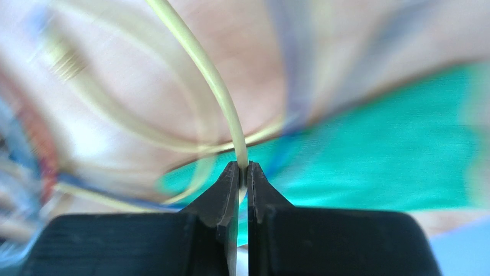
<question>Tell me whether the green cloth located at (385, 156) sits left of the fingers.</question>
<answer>Nope</answer>
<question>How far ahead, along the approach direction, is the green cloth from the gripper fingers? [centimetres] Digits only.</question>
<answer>5.9</answer>
